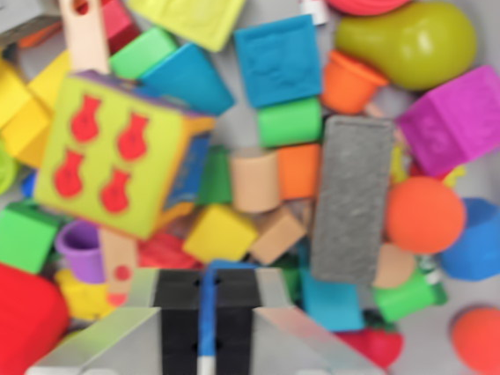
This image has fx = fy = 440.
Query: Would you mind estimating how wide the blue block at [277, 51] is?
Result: 5.4 centimeters.
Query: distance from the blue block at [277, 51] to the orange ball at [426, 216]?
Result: 16.3 centimeters.
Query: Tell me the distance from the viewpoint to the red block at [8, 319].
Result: 35.8 centimeters.
